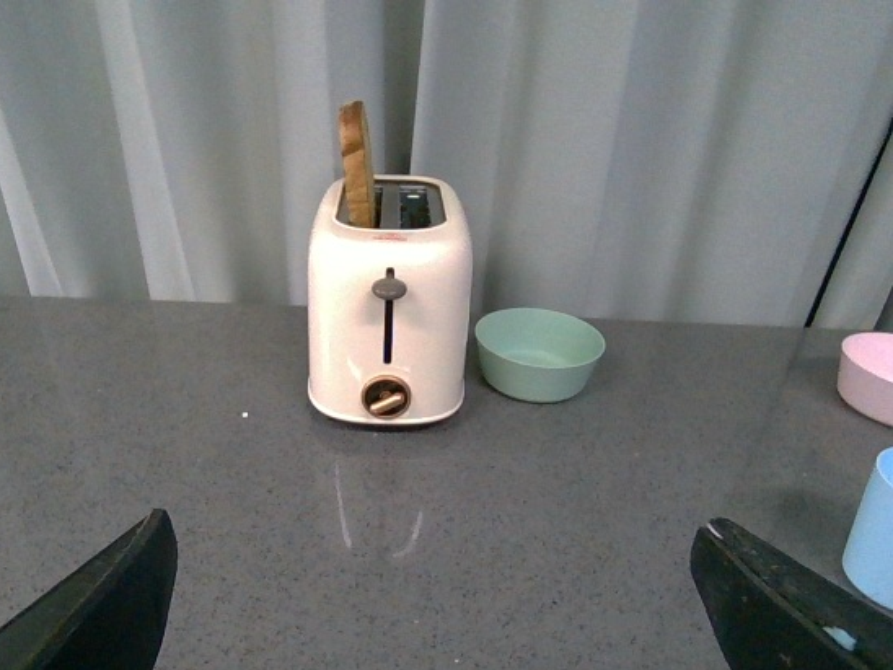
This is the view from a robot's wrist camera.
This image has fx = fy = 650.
The up/down offset of the cup at x=869, y=545 from the tool axis, in the gripper's own frame, is 210 mm down.
The left/right displacement of the cup at x=869, y=545 relative to the tool tip is 303 mm to the right.
The camera sees the cup at x=869, y=545 at a depth of 402 mm.
